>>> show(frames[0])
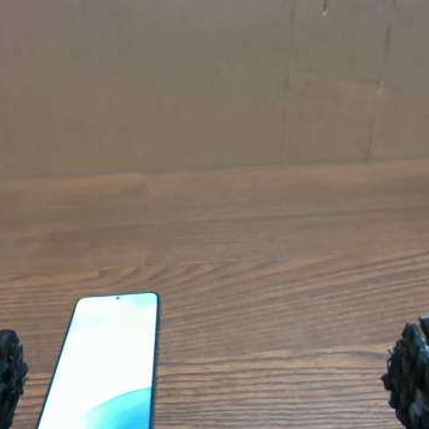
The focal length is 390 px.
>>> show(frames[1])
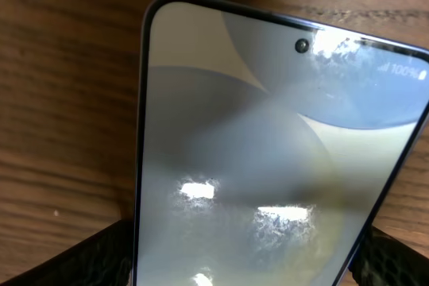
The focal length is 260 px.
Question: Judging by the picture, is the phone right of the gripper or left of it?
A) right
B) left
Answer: A)

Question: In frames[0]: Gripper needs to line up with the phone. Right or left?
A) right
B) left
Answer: B)

